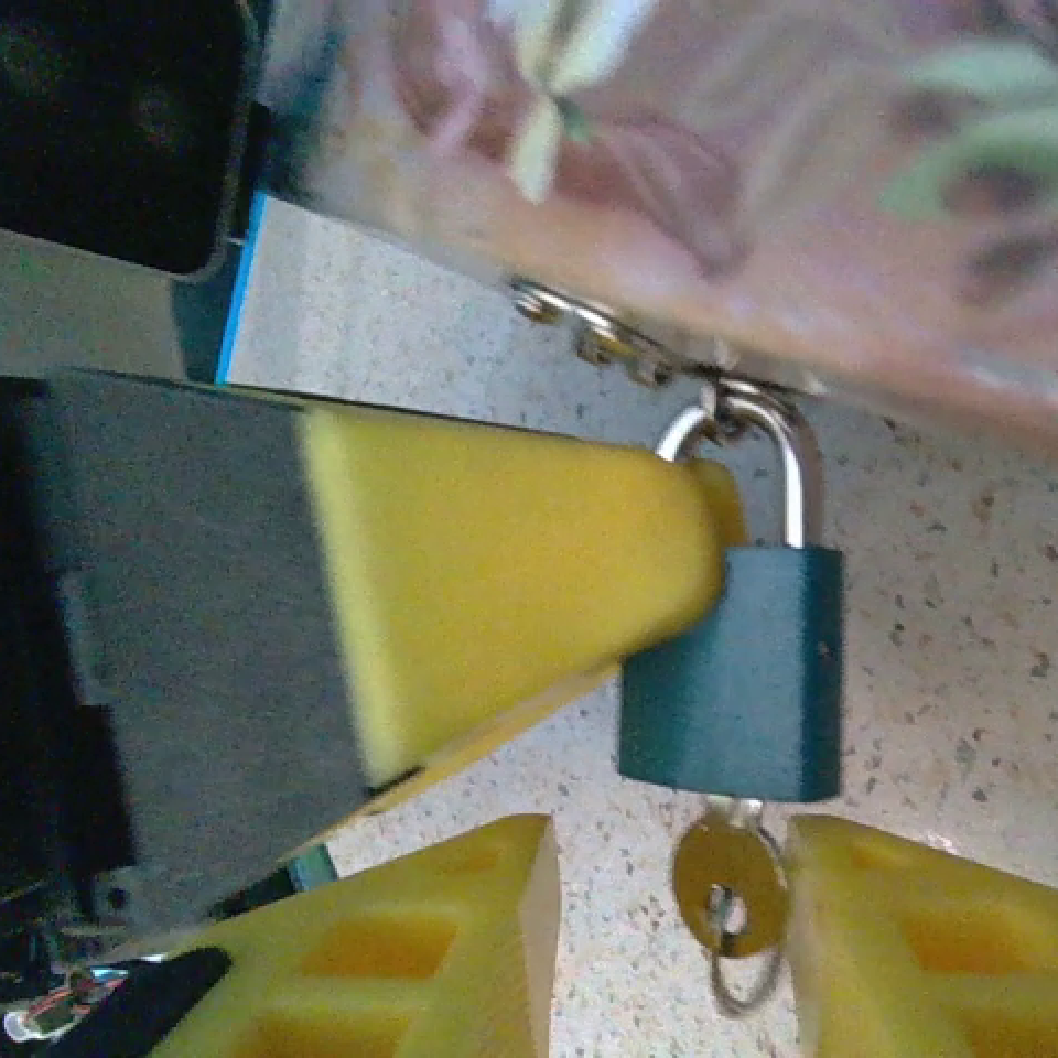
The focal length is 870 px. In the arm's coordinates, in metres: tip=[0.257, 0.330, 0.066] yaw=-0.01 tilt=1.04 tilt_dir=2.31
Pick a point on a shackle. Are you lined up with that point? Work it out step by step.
Shackle: pixel (794, 474)
Where the gripper would land, going straight down: (956, 820)
Offset right in the image ~ 0.021 m, ignoring height (the point only appears left of the landing spot because of the viewpoint)
Offset up in the image ~ 0.038 m
Image right, in the arm's axes = (cos(yaw), sin(yaw)) = (cos(-0.01), sin(-0.01)) = (1.000, -0.010)
Image up, in the arm's axes = (-sin(yaw), cos(yaw)) = (0.010, 1.000)
Move = offset right * image right + offset up * image up = 0.021 * (1.000, -0.010) + 0.038 * (0.010, 1.000) = (0.021, 0.038) m
Target = tip + move = (0.257, 0.330) + (0.021, 0.038) = (0.278, 0.368) m
Length of the move = sqrt(0.021**2 + 0.038**2) = 0.043 m
Lined up (within 0.02 m)? 0.043 >= 0.02, so no
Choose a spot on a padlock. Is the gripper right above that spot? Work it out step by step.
Padlock: pixel (730, 671)
Where the gripper would land, going straight down: (956, 820)
Offset right in the image ~ 0.014 m, ignoring height (the point only appears left of the landing spot because of the viewpoint)
Offset up in the image ~ 0.019 m
Image right, in the arm's axes = (cos(yaw), sin(yaw)) = (cos(-0.01), sin(-0.01)) = (1.000, -0.010)
Image up, in the arm's axes = (-sin(yaw), cos(yaw)) = (0.010, 1.000)
Move = offset right * image right + offset up * image up = 0.014 * (1.000, -0.010) + 0.019 * (0.010, 1.000) = (0.014, 0.019) m
Target = tip + move = (0.257, 0.330) + (0.014, 0.019) = (0.271, 0.349) m
Length of the move = sqrt(0.014**2 + 0.019**2) = 0.024 m
Lined up (within 0.02 m)? 0.024 >= 0.02, so no
